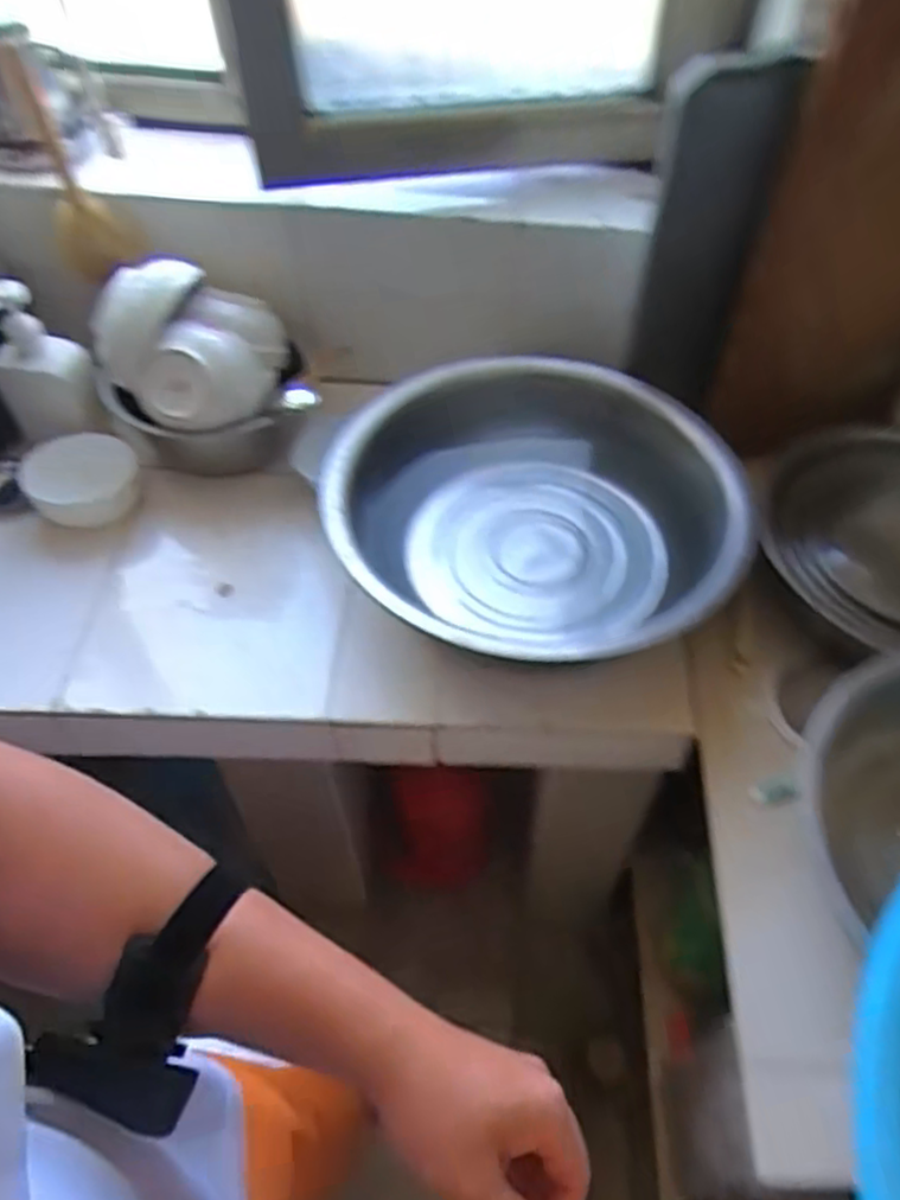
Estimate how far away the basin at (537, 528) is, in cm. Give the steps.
Opposite edges: (317, 510), (755, 510)
Physical size ~ 44.5 cm
Size in pixels = 755 - 317 = 438 px
Focal length ~ 820 px
Distance = focal length * physical size / size in pixels = 820 * 44.5 / 438 = 83.3 cm
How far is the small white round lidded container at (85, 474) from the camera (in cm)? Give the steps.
Opposite edges: (16, 480), (140, 480)
Physical size ~ 12.8 cm
Size in pixels = 140 - 16 = 124 px
Distance = focal length * physical size / size in pixels = 820 * 12.8 / 124 = 84.6 cm
